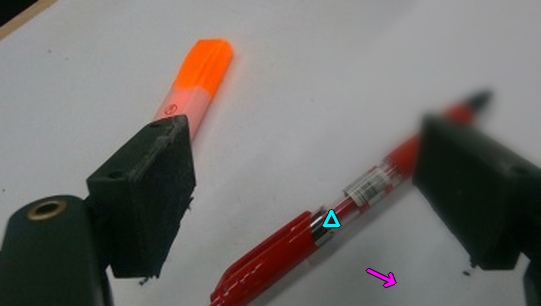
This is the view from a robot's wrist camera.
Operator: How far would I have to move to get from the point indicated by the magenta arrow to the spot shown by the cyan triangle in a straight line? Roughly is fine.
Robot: 31 mm
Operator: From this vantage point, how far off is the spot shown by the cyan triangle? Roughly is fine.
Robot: 124 mm
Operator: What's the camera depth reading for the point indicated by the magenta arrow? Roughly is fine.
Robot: 114 mm
